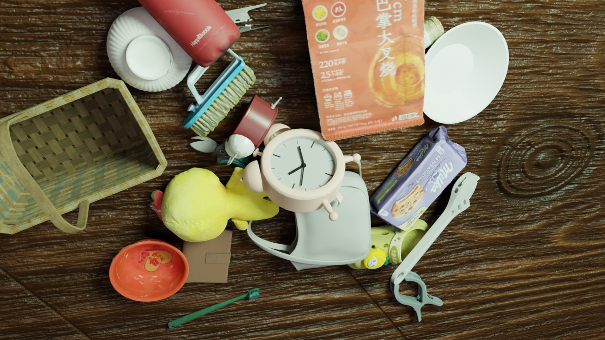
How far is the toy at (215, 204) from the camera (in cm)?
71.5
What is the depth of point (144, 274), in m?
0.74
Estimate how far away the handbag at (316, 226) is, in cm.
78.8
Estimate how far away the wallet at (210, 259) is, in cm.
80.3
